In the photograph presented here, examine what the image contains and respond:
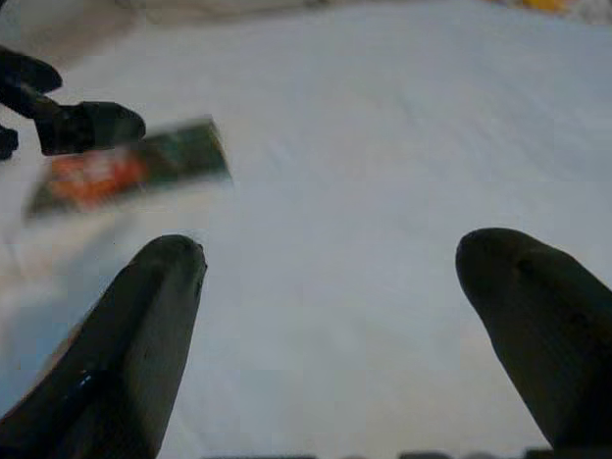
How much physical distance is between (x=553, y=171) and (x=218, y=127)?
0.375 m

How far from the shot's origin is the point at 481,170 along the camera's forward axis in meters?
0.380

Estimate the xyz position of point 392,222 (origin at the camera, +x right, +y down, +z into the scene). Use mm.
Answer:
(72, -6, 333)

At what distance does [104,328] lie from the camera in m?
0.063

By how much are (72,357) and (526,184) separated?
380 mm

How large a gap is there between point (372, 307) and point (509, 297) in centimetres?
19.1

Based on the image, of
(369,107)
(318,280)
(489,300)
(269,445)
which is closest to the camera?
(489,300)

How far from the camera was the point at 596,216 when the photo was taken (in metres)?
0.316

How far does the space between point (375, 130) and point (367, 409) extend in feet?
1.053

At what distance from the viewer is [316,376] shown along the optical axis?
0.789ft

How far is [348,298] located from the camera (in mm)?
276

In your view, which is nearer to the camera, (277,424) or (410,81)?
(277,424)

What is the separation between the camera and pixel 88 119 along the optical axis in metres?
0.223

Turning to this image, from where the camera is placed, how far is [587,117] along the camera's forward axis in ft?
1.432

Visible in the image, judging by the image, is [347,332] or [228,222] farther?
[228,222]

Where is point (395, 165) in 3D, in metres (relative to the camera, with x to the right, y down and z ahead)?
(0.090, -0.064, 0.400)

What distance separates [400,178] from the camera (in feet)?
1.251

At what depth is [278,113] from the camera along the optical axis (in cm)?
52.5

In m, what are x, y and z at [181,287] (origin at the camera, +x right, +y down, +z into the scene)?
(-0.027, 0.013, 0.086)

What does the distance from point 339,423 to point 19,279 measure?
27.8 centimetres

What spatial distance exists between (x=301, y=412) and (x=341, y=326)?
0.059 metres

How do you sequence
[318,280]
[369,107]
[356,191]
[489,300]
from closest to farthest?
[489,300] < [318,280] < [356,191] < [369,107]
